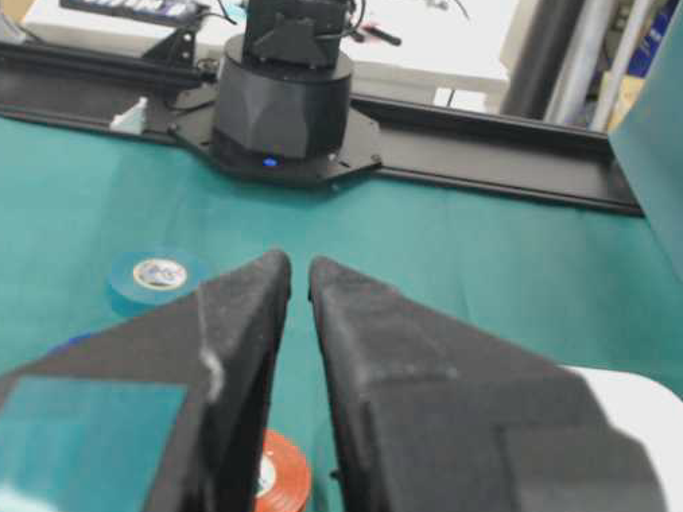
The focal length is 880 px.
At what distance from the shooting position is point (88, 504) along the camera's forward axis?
78mm

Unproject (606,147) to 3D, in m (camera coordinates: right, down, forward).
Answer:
(0.302, -0.123, 1.000)

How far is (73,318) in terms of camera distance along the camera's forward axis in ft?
1.895

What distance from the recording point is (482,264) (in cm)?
74.0

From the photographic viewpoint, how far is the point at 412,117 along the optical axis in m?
0.972

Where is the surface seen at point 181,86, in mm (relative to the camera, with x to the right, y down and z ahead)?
(-171, -180, 927)

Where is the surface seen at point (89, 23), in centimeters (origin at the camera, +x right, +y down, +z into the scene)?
(-35.3, -32.6, 121.6)

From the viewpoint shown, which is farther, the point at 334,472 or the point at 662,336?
the point at 662,336

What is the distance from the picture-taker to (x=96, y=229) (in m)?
0.673

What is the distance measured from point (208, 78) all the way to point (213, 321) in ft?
2.802

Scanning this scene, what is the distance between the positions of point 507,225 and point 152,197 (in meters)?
0.321

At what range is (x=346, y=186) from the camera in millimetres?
816

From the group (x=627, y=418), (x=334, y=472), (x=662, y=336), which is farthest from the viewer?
(x=662, y=336)

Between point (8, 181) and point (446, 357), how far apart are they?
67.7cm

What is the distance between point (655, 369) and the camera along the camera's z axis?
65.5cm

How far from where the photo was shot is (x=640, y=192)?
916 millimetres

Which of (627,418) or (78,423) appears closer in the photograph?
(78,423)

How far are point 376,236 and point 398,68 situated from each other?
2.147 feet

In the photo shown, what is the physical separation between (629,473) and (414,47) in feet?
4.562

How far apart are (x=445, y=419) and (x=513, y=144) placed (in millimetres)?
922

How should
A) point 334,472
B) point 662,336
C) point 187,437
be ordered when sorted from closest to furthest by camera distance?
point 187,437 < point 334,472 < point 662,336

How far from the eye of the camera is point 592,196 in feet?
2.936

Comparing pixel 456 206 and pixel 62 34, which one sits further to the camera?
pixel 62 34
